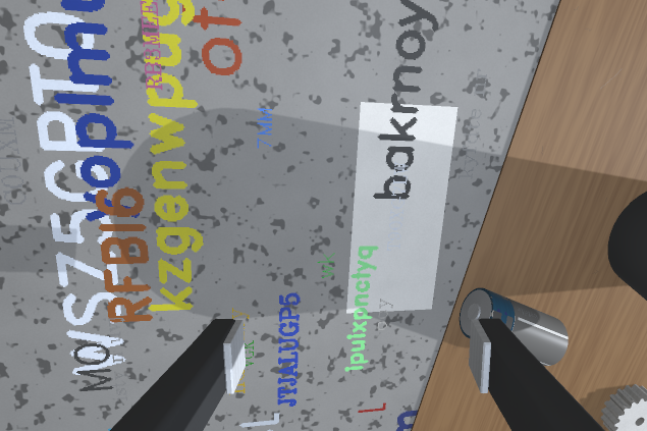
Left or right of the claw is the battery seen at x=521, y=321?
right
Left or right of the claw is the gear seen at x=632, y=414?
right
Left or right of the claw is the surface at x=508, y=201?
right
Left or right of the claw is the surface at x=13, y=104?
left
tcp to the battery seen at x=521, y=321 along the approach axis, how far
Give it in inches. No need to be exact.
approx. 2in
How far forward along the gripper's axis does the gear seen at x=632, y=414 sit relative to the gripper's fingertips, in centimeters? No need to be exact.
approx. 9cm
